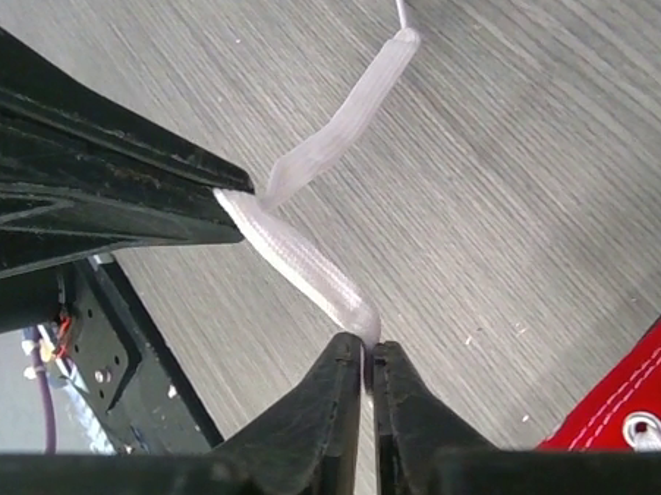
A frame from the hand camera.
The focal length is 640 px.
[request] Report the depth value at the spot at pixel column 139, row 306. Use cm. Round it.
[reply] 42
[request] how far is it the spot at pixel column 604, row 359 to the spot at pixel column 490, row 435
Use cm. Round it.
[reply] 6
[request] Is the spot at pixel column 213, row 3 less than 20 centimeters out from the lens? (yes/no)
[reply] No.
